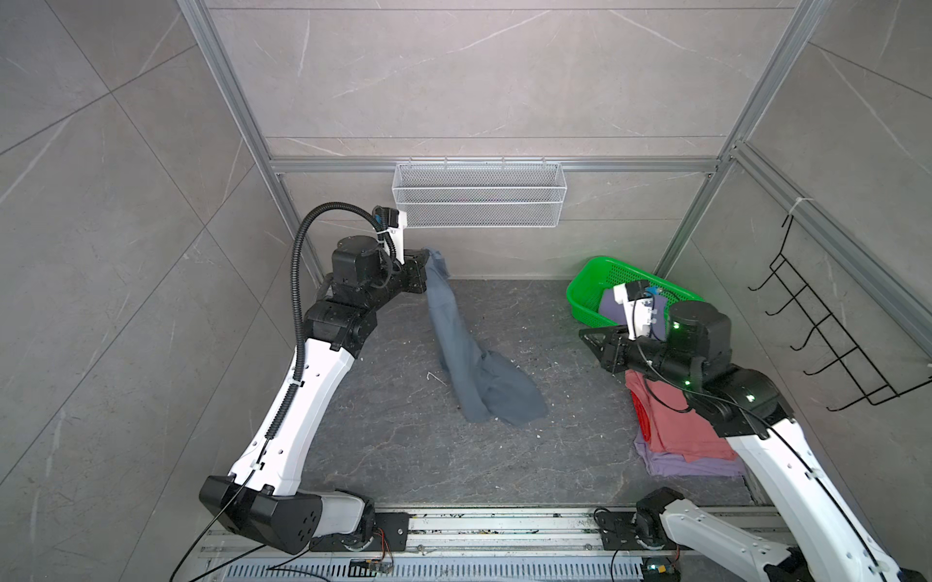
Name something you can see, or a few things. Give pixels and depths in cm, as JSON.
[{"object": "black wire hook rack", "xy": [874, 388], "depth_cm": 59.4}, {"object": "folded red t shirt", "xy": [640, 406], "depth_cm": 88.8}]
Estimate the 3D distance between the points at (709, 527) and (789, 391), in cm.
41.6
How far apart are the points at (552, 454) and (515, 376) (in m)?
0.216
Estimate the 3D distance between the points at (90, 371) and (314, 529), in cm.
41.2
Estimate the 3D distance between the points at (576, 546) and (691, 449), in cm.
33.7
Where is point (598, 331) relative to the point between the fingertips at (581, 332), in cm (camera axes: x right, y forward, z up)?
1.3, -5.4, 0.6
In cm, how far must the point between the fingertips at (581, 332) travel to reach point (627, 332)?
10.8
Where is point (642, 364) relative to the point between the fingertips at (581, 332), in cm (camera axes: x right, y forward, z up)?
5.7, -11.6, -4.0
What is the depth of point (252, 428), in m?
0.902
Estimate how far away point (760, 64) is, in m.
0.781
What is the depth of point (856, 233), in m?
0.635
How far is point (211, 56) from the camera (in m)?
0.736
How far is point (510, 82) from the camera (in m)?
0.794
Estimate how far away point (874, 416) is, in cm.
61.1
